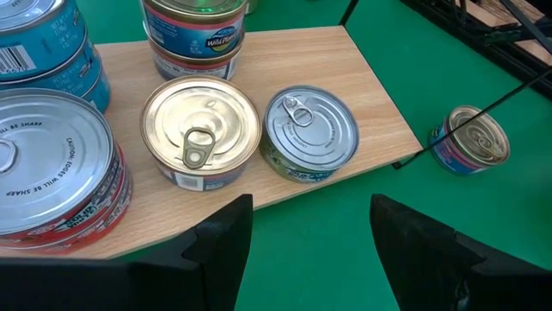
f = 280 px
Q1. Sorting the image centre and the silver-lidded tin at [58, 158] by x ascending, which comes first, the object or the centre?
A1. the object

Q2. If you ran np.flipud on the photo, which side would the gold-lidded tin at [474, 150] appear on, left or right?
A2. right

